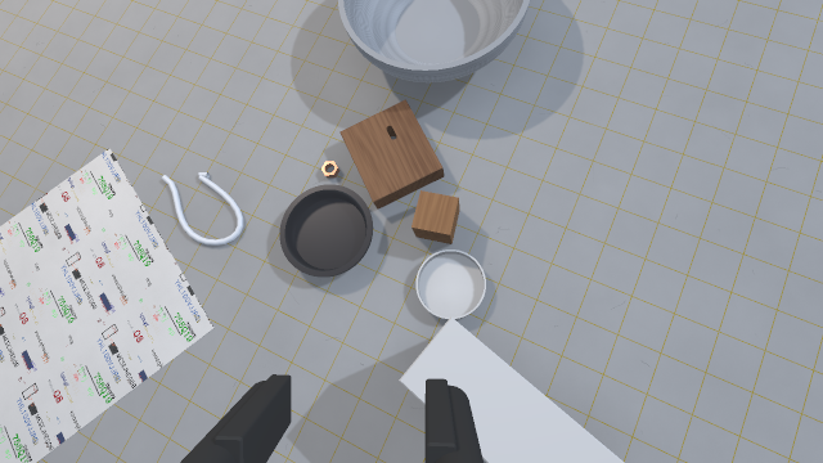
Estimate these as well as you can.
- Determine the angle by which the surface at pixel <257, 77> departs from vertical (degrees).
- 90°.
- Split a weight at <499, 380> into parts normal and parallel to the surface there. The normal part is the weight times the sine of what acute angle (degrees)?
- 90°.
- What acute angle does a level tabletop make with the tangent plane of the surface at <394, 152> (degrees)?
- 0°.
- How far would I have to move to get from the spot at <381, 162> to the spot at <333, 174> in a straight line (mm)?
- 45 millimetres.
